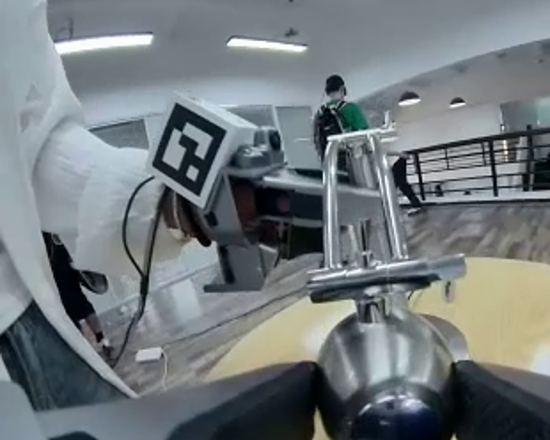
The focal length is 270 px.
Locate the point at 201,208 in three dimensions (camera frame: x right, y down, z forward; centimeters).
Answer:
(-5.5, -0.9, 21.0)

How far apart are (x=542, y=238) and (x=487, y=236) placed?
53.2cm

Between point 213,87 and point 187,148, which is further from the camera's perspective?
point 213,87

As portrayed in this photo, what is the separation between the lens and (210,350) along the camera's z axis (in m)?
1.82

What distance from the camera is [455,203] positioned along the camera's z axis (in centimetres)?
346.5

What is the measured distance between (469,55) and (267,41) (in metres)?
2.75

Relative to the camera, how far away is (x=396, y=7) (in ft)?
10.49

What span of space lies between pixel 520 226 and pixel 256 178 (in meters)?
2.91

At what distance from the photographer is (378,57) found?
12.530 ft

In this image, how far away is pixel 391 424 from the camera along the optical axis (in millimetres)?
56

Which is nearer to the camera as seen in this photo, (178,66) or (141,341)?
(141,341)

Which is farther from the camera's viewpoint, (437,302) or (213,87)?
(213,87)

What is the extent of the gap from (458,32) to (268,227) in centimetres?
422.5

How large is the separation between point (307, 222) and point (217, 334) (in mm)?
2044

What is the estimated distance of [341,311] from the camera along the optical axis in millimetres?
428

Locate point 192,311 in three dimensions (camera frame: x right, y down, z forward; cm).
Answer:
(-83.3, 86.4, 267.1)

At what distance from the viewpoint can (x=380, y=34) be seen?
11.846 ft

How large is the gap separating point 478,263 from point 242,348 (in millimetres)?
452

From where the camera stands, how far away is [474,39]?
2.49 meters

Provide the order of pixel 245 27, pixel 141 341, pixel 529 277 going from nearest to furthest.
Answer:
pixel 529 277, pixel 141 341, pixel 245 27

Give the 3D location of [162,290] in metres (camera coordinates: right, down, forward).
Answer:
(-1.627, 0.952, 3.913)

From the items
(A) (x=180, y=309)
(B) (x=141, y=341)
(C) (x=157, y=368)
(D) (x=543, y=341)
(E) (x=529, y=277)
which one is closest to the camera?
(D) (x=543, y=341)

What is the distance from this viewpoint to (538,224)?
174.9 centimetres
